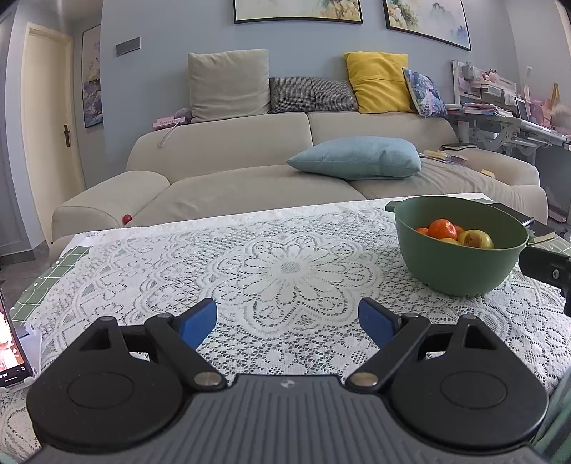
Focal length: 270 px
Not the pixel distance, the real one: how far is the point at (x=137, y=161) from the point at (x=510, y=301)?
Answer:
about 59.1 inches
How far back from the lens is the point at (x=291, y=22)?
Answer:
about 46.7 inches
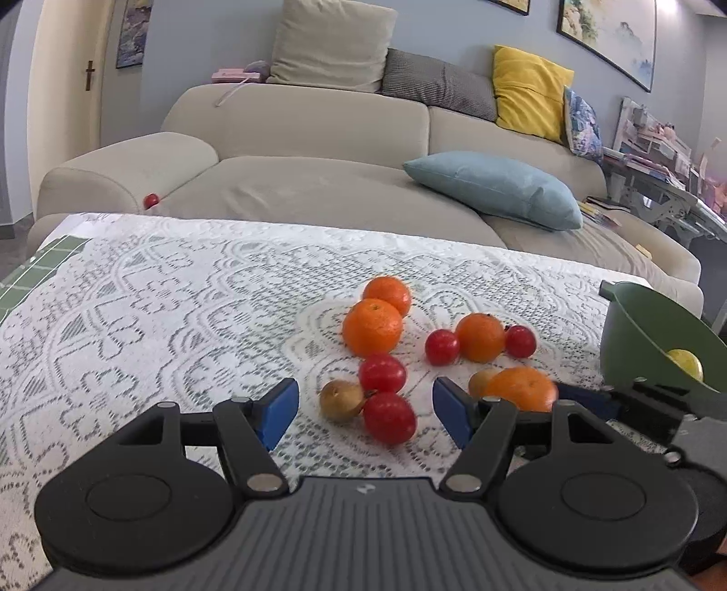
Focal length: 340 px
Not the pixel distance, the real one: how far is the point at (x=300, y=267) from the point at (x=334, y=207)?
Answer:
about 9.7 inches
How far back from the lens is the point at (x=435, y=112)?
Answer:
about 44.4 inches
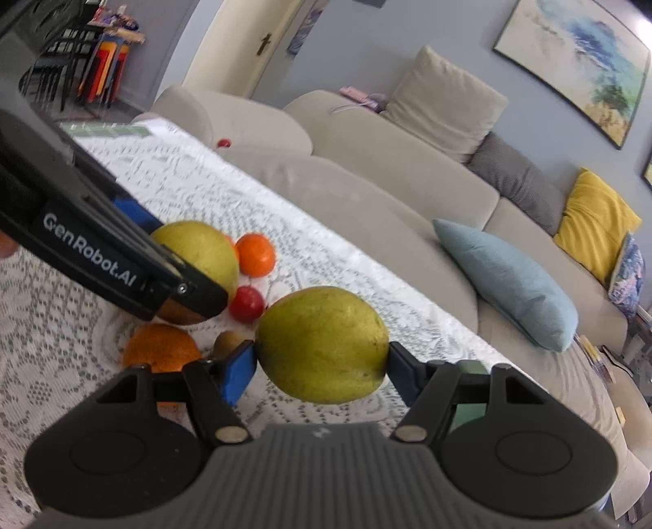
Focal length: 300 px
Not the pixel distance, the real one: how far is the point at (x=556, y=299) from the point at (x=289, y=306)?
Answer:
about 26.3 inches
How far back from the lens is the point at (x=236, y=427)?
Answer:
about 2.3 inches
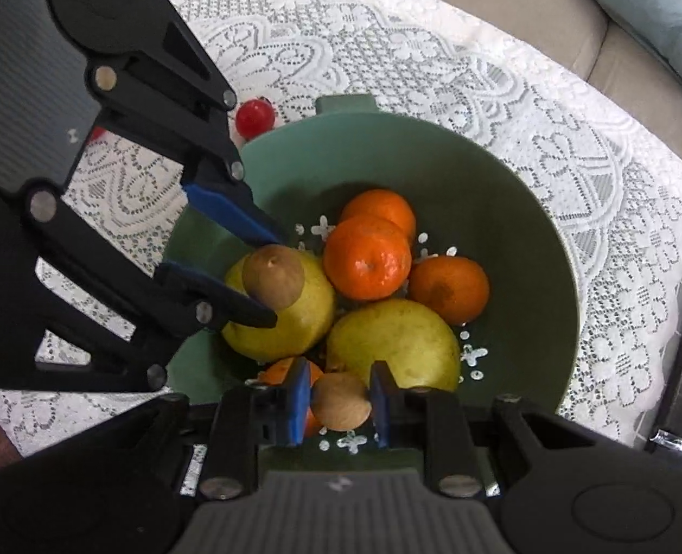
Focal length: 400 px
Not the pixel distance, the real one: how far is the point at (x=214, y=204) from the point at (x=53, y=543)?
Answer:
about 4.9 inches
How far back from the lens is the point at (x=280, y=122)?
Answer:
about 11.7 inches
